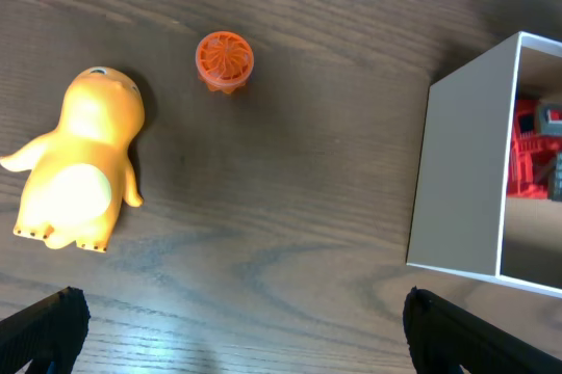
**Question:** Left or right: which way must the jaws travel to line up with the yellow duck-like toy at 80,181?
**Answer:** The answer is left.

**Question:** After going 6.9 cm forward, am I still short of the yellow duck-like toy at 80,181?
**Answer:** Yes.

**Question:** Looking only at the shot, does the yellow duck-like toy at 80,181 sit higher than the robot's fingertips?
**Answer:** Yes.

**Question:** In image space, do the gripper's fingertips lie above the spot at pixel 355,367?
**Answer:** Yes.

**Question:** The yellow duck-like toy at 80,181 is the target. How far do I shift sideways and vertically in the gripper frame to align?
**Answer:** Move the gripper 11.0 cm left and 2.5 cm down.

